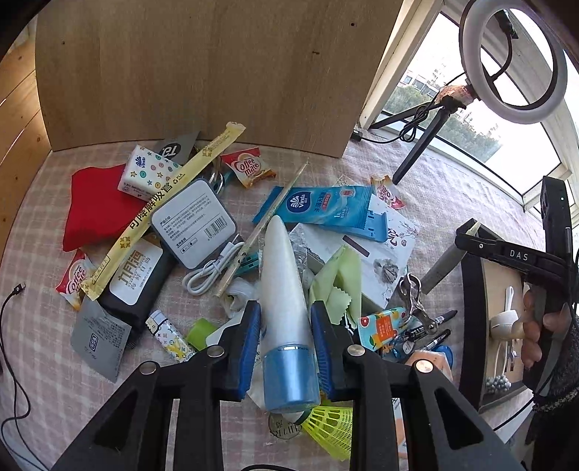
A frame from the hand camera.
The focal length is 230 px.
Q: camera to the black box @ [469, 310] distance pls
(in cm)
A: It's about 26.1 centimetres away.
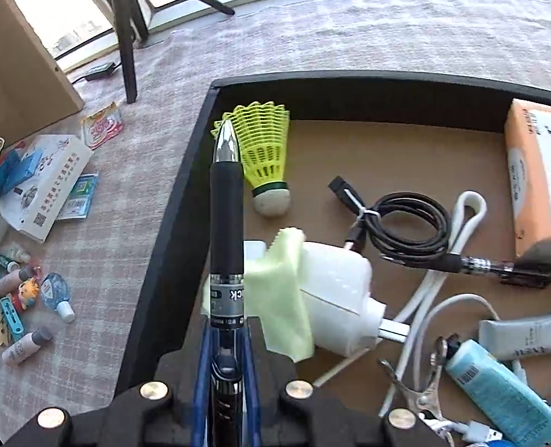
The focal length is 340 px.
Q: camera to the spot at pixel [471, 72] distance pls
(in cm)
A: It's about 27.0 centimetres away.
